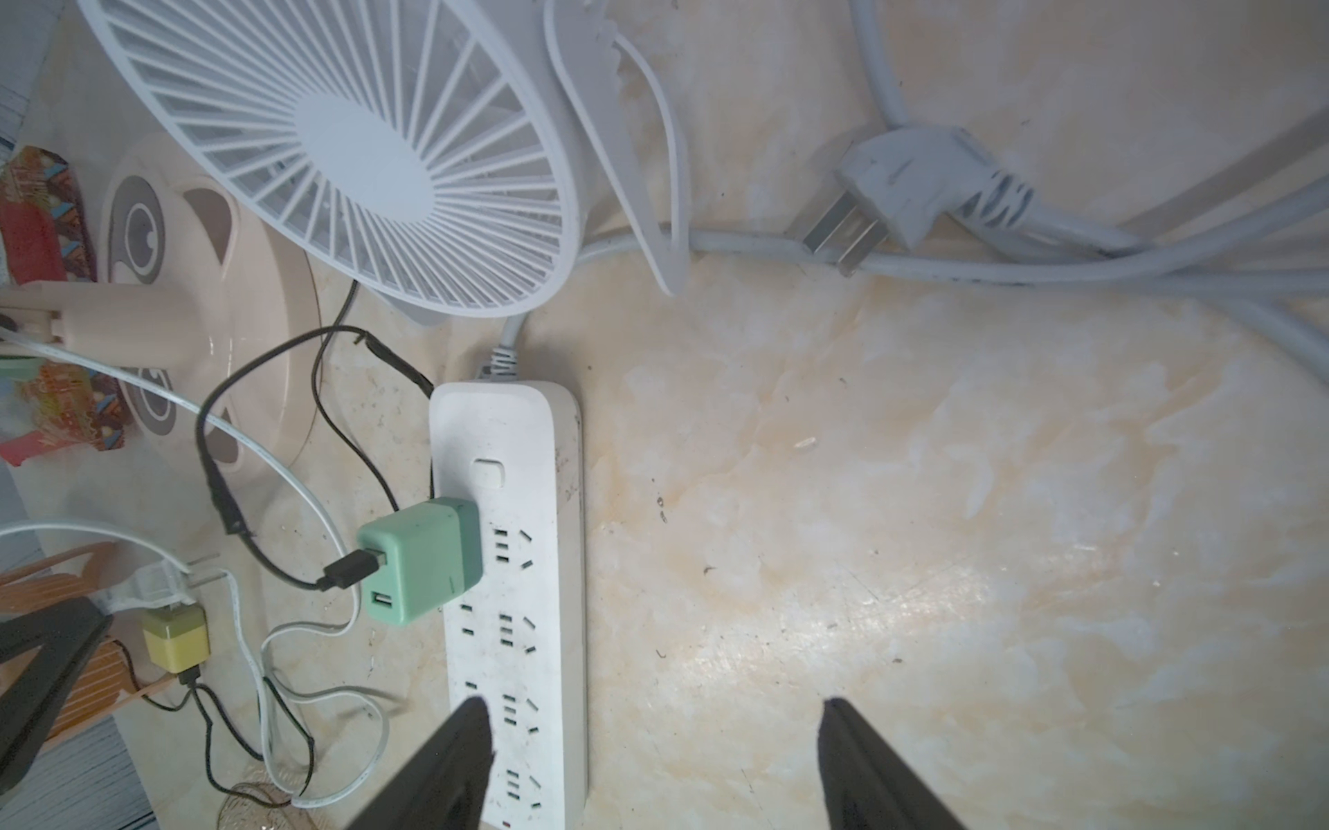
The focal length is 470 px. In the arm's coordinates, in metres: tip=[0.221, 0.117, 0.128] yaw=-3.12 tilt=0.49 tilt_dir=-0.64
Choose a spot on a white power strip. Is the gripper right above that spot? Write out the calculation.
White power strip: pixel (505, 430)
Going straight down, the gripper lands at: (765, 515)
Gap right in the picture ~ -0.111 m
Gap up in the picture ~ 0.031 m
Picture right, in the arm's axes = (cos(yaw), sin(yaw)) = (cos(-3.12), sin(-3.12)) = (-1.000, -0.022)
Picture up, in the arm's axes = (-sin(yaw), cos(yaw)) = (0.022, -1.000)
Move = gap right * picture right + gap up * picture up = -0.111 * (-1.000, -0.022) + 0.031 * (0.022, -1.000) = (0.112, -0.029) m
Goal = tip + move = (0.221, 0.117) + (0.112, -0.029) = (0.333, 0.088) m
Length of the move = sqrt(0.112**2 + (-0.029)**2) = 0.116 m
Lined up (within 0.02 m)? 0.116 >= 0.02, so no
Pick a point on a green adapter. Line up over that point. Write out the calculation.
Green adapter: pixel (422, 540)
Going straight down, the gripper lands at: (765, 515)
Gap right in the picture ~ -0.128 m
Gap up in the picture ~ -0.008 m
Picture right, in the arm's axes = (cos(yaw), sin(yaw)) = (cos(-3.12), sin(-3.12)) = (-1.000, -0.022)
Picture up, in the arm's axes = (-sin(yaw), cos(yaw)) = (0.022, -1.000)
Move = gap right * picture right + gap up * picture up = -0.128 * (-1.000, -0.022) + (-0.008) * (0.022, -1.000) = (0.128, 0.011) m
Goal = tip + move = (0.221, 0.117) + (0.128, 0.011) = (0.349, 0.128) m
Length of the move = sqrt(0.128**2 + 0.011**2) = 0.128 m
Already lined up (within 0.02 m)? 0.128 >= 0.02, so no
